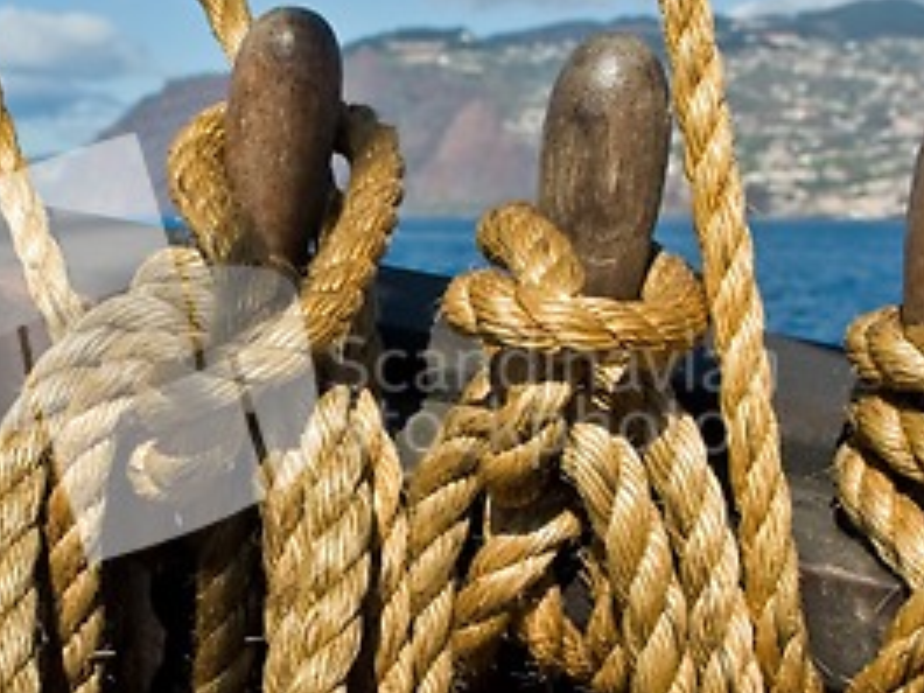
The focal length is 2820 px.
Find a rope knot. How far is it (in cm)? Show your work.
Location: (561, 306)
Edge pixels: (456, 278), (701, 334)
Apparent size = √((701 − 456)² + (334 − 278)²) = 251 px
Real size ≈ 11.3 cm
Depth = focal length × real size / apparent size = 2820 × 11.3 / 251 = 127.0 cm
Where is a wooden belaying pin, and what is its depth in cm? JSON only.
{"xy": [614, 264], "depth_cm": 128.3}
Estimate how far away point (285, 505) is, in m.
1.26
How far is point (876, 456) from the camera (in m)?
1.30
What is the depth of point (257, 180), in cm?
128.8
